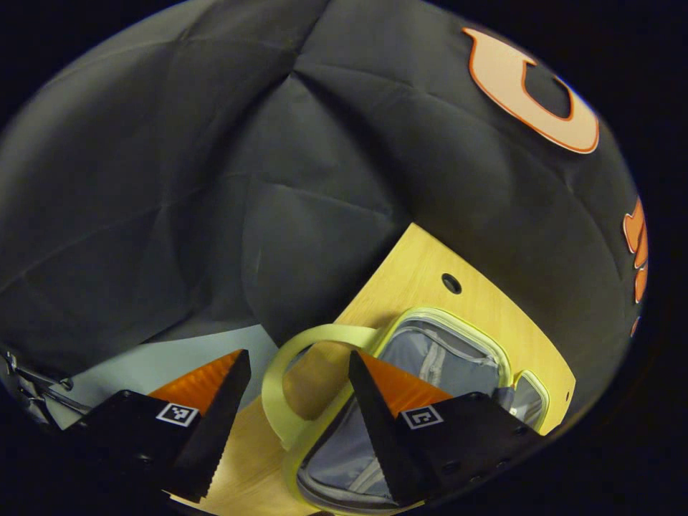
the point at <380, 418> z distance from camera:
0.08 meters
the point at <397, 397> z-depth:
0.09 meters
lens-to-point at <381, 369> distance:
0.12 meters
farther from viewpoint the point at <203, 400> vs the point at <375, 387>:
the point at <375, 387>
